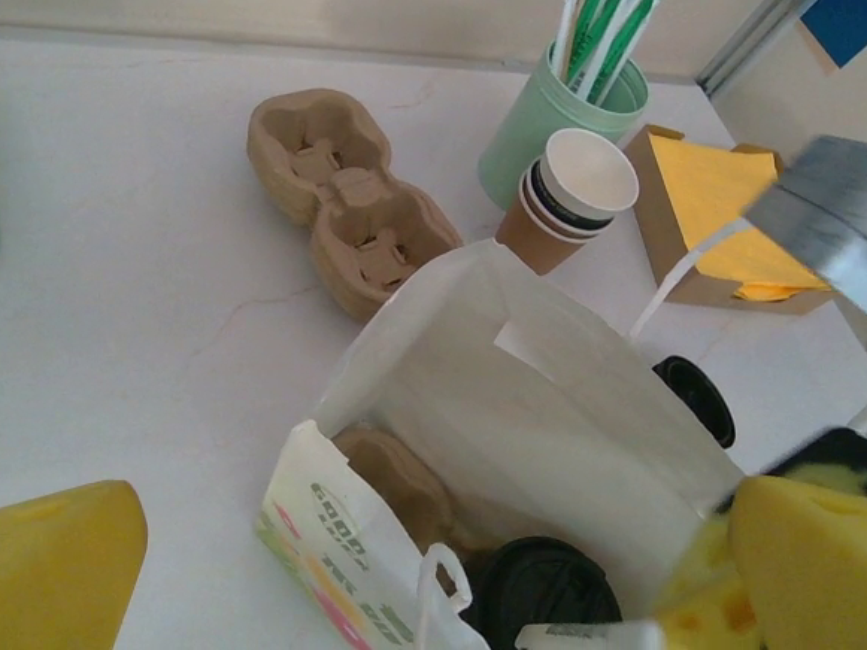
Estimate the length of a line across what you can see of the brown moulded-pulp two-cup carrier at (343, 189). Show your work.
Actual span ≈ 9.8 cm
Opposite edges: (297, 224), (390, 155)
Span in the image = sqrt((390 - 297)^2 + (224 - 155)^2) = 116 px
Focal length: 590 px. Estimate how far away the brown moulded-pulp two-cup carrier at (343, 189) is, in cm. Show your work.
Depth = focal length * actual span / span in the image = 590 * 9.8 / 116 = 49.8 cm
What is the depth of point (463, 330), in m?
0.284
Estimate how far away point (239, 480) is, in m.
0.408
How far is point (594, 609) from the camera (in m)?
0.310
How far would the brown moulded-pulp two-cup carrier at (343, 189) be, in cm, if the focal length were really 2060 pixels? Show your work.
Depth = focal length * actual span / span in the image = 2060 * 9.8 / 116 = 174.0 cm
